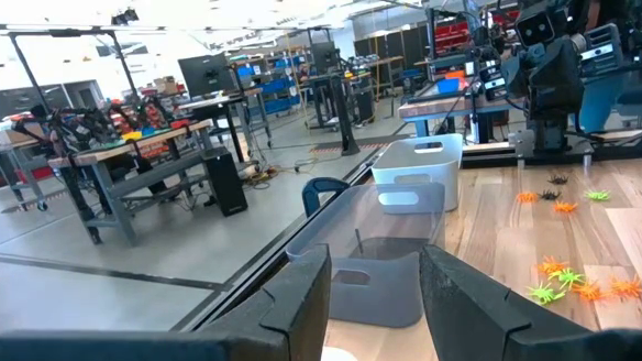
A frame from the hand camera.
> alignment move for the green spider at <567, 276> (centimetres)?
21.8 cm right; 14.3 cm down
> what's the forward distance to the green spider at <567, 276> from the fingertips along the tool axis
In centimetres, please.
22.1 cm
